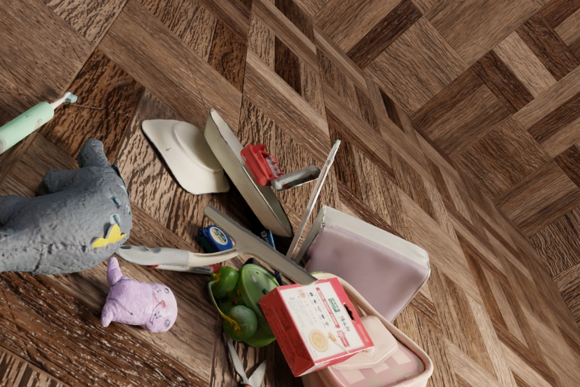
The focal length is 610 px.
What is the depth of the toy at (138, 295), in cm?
71.7
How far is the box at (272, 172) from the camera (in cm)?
109.4
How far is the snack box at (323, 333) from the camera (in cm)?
82.0
